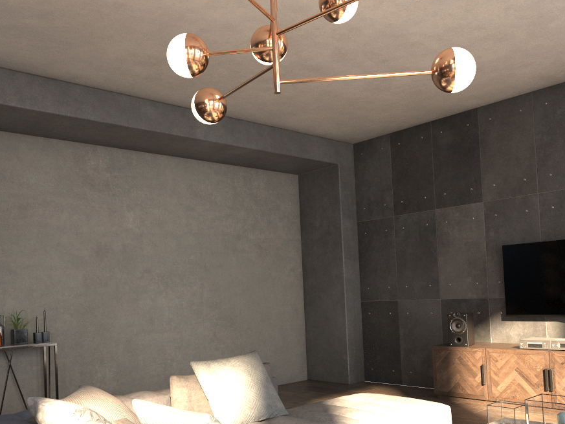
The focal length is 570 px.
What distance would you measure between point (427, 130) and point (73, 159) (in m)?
3.87

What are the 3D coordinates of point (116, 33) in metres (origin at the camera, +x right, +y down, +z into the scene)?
(-1.18, -1.25, 4.22)

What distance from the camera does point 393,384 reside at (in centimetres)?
673

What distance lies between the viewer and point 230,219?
6.95 metres

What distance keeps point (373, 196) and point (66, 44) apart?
408 centimetres

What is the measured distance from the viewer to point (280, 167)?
7354 mm

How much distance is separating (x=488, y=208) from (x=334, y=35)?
2732 millimetres

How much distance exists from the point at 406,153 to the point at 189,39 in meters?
4.67

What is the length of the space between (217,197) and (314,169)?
142 centimetres

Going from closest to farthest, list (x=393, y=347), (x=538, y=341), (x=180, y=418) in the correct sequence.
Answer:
1. (x=180, y=418)
2. (x=538, y=341)
3. (x=393, y=347)

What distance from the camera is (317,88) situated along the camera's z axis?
17.9ft

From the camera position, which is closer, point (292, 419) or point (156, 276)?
point (292, 419)

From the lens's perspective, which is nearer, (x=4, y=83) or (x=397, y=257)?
(x=4, y=83)

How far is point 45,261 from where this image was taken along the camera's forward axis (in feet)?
17.7

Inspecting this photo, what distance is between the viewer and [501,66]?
5.13 meters

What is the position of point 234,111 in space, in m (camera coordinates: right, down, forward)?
(-0.49, -1.03, 6.01)

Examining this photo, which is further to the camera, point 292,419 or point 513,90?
point 513,90

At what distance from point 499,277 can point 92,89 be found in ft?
14.3

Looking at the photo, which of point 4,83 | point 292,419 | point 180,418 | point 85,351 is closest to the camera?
point 180,418

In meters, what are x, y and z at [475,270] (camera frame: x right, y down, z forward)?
(2.07, 0.62, 6.09)

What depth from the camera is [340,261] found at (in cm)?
715

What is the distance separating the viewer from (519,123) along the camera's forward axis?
5.88 meters

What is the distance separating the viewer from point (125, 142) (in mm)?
5870
